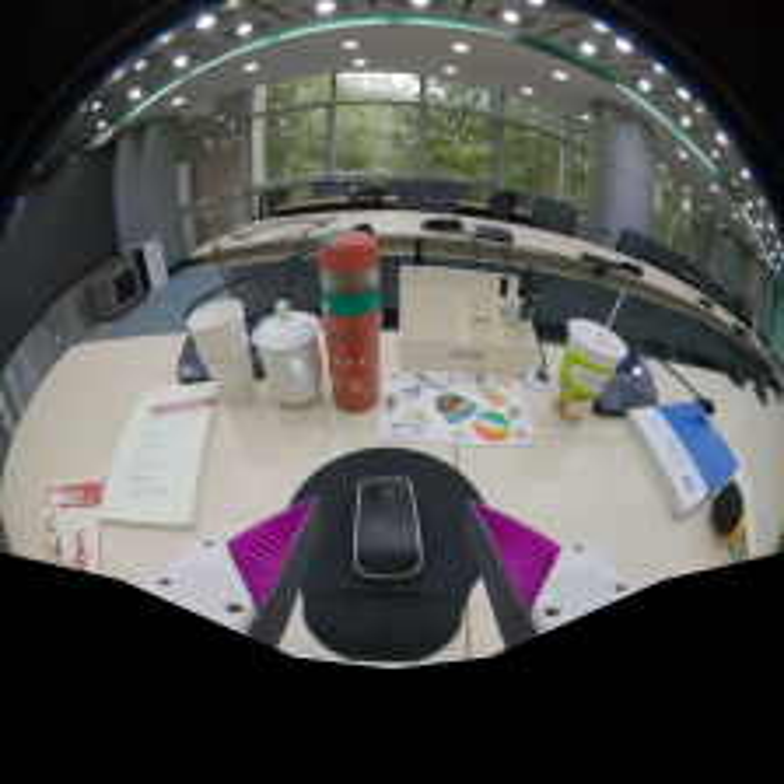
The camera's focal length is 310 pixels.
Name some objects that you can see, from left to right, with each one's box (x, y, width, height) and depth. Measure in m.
1. white paper cup: [186, 298, 62, 66], 0.321 m
2. white paper cup: [203, 340, 53, 70], 0.369 m
3. white lidded mug: [252, 301, 70, 105], 0.340 m
4. black mouse pad: [290, 448, 193, 214], 0.204 m
5. red thermos bottle: [318, 231, 64, 182], 0.282 m
6. sticker sheet: [378, 368, 161, 76], 0.423 m
7. beige storage box: [399, 266, 140, 108], 0.492 m
8. green drink cup: [550, 318, 76, 106], 0.308 m
9. black microphone: [581, 252, 63, 24], 1.263 m

